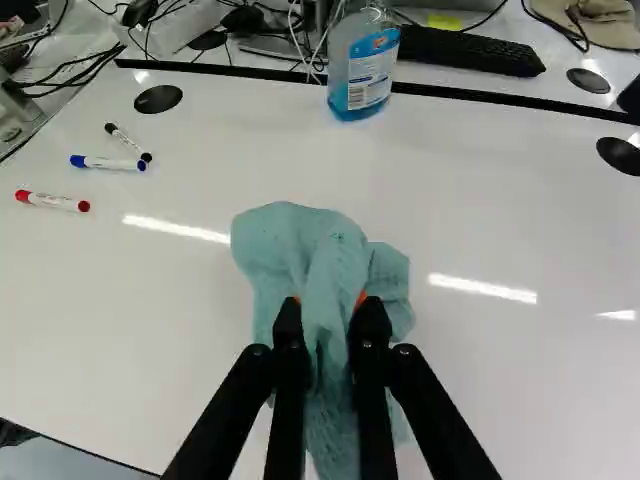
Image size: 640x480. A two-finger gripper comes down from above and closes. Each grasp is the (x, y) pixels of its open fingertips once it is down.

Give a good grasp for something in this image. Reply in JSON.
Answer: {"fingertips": [[106, 175], [115, 157]]}

